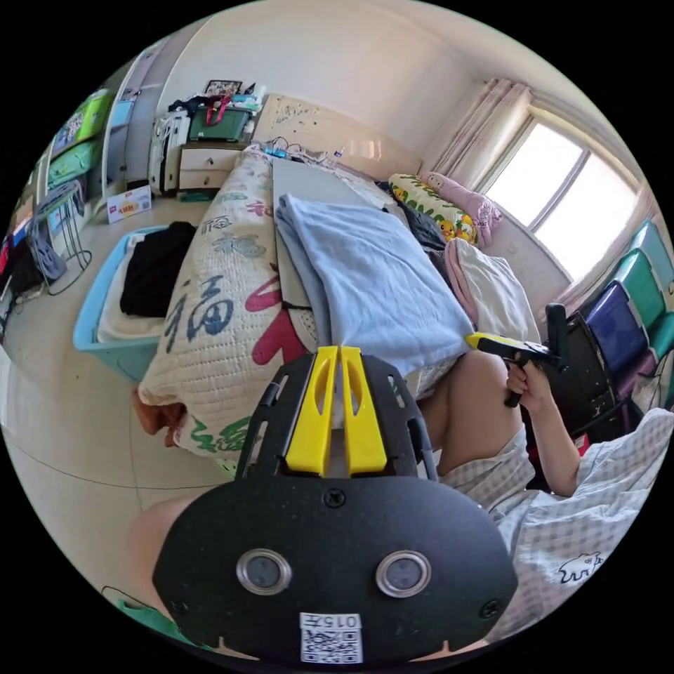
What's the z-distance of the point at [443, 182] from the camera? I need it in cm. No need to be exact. The distance from the camera to the point at [443, 182] is 129 centimeters.
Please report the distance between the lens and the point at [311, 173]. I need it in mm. The point at [311, 173] is at a depth of 875 millimeters.
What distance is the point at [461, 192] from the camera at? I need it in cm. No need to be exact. Along the camera's viewing axis, the point at [461, 192] is 117 centimeters out.
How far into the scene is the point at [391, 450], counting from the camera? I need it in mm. The point at [391, 450] is at a depth of 63 millimeters.
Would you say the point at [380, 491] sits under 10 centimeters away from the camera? yes
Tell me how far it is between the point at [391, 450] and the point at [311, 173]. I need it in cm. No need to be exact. The straight-line distance between the point at [391, 450] and the point at [311, 173] is 130 centimeters.
